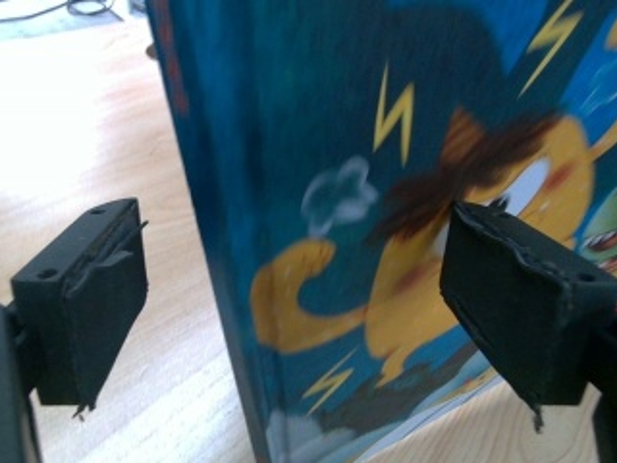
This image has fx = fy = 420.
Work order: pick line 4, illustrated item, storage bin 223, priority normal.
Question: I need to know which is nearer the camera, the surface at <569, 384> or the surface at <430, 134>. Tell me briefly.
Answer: The surface at <569, 384> sits closer.

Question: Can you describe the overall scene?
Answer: A gripper's two fingers are spread around an upright, illustrated object standing on a light surface with wood grain. The object's artwork shows cartoon creatures. Bright light washes out part of the surface on the left, and a cable lies in the background.

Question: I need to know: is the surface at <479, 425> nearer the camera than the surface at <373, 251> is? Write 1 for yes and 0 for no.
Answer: 0

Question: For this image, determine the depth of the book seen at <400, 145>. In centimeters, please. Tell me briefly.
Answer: 9.6 cm or so.

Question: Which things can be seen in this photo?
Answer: A box- or book-like object with cartoon artwork, two gripper fingers, a wooden surface and a dark cable are in view.

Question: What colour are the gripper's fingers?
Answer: Black

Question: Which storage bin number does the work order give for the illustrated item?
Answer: The work order gives storage bin 223.

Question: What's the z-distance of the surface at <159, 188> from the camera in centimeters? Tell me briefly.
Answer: Looks like 27.4 cm.

